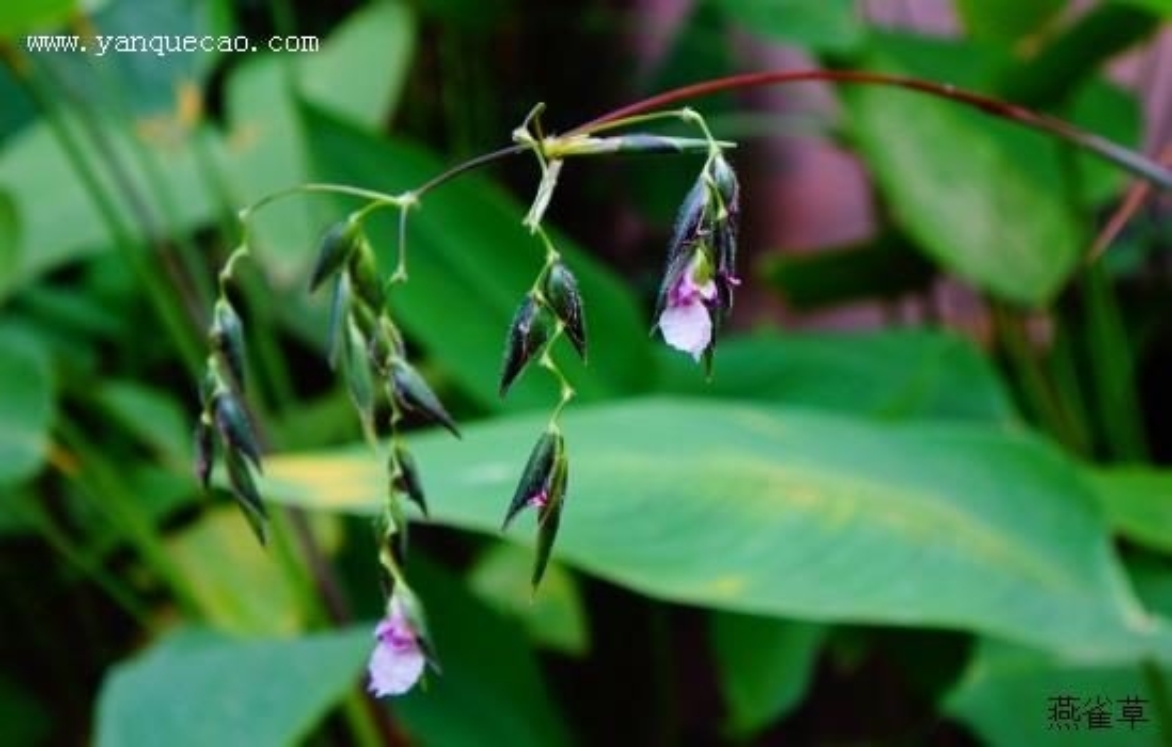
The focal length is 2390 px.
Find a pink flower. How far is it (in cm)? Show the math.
Position in the image: (690, 308)
Endpoints: (684, 351), (699, 252)
Size in the image = √((699 − 684)² + (351 − 252)²) = 100 px
Real size ≈ 1.3 cm
Depth = focal length × real size ÷ size in the image = 2390 × 1.3 ÷ 100 = 31.1 cm
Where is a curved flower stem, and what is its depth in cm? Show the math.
Position in the image: (908, 84)
Endpoints: (571, 131), (1168, 173)
Size in the image = √((1168 − 571)² + (173 − 131)²) = 598 px
Real size ≈ 10.0 cm
Depth = focal length × real size ÷ size in the image = 2390 × 10.0 ÷ 598 = 40.0 cm
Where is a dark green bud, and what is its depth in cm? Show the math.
Position in the image: (549, 517)
Endpoints: (534, 590), (564, 455)
Size in the image = √((564 − 534)² + (590 − 455)²) = 138 px
Real size ≈ 1.9 cm
Depth = focal length × real size ÷ size in the image = 2390 × 1.9 ÷ 138 = 32.9 cm
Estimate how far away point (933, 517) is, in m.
0.568
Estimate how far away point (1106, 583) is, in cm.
54.4
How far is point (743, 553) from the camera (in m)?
0.558
